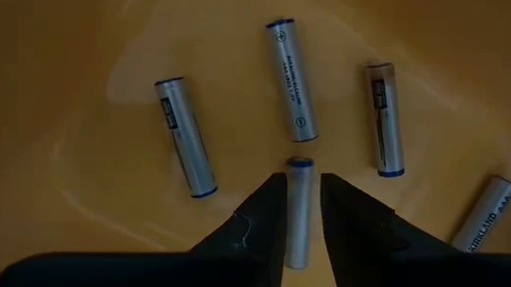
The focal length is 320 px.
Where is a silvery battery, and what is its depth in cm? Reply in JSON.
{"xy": [298, 184], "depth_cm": 12.5}
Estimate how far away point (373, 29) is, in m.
0.121
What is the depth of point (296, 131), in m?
0.123
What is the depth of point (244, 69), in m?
0.118
